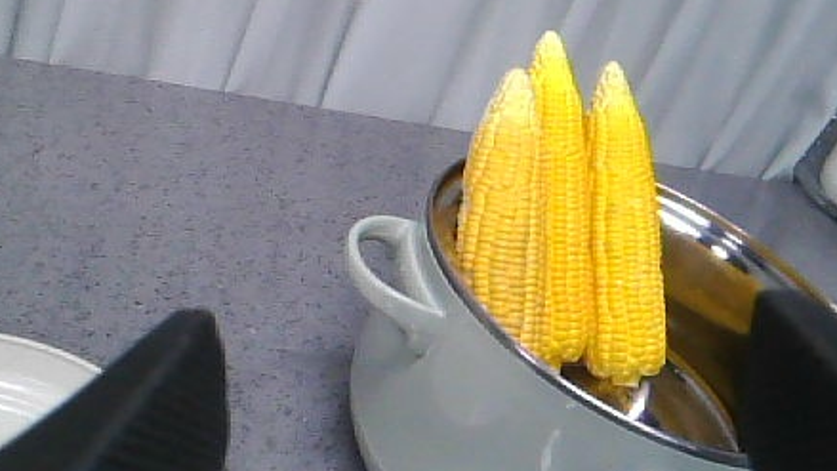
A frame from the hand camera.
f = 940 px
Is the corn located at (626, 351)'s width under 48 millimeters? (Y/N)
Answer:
Y
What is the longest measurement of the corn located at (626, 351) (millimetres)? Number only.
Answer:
174
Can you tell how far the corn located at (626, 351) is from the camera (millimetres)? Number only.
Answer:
494
